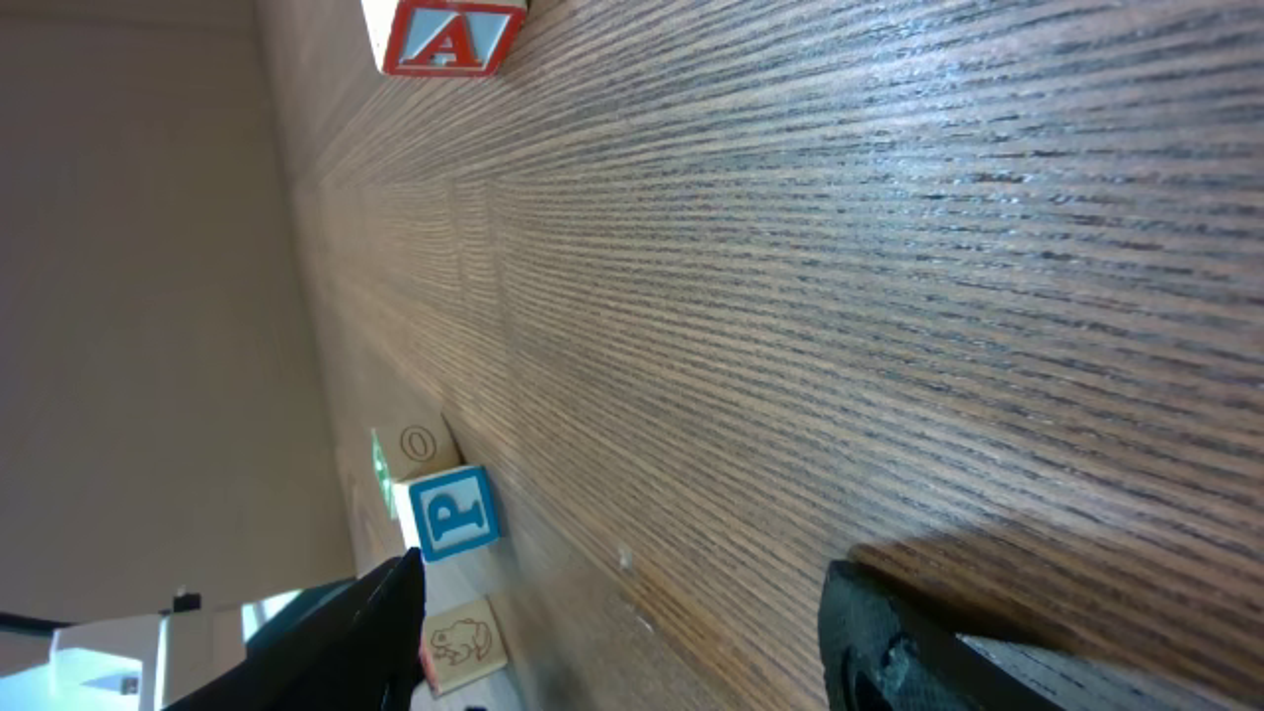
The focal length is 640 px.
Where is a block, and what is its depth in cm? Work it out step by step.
Location: (437, 38)
Edge pixels: (370, 38), (512, 38)
Apparent size = 512 − 370 = 142 px
Real size ≈ 3.2 cm
Depth = focal length × real size ÷ apparent size = 640 × 3.2 ÷ 142 = 14.4 cm
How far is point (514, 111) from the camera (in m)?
0.16
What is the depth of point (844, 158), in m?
0.08
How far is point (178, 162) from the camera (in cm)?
63.7
